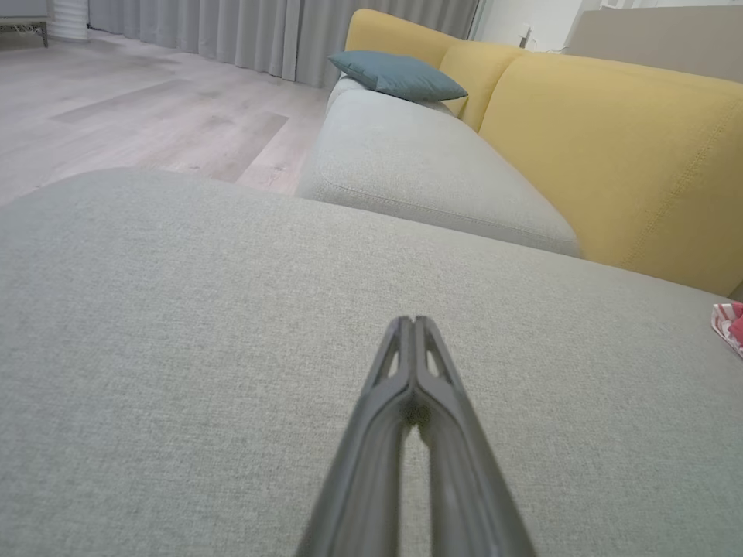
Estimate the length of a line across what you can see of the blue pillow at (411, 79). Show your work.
Actual size ≈ 65.0 cm
Endpoints: (331, 56), (466, 95)
Size in the image = √((466 - 331)² + (95 - 56)²) = 141 px
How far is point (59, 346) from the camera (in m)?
0.202
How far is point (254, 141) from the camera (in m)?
1.710
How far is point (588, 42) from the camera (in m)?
1.508
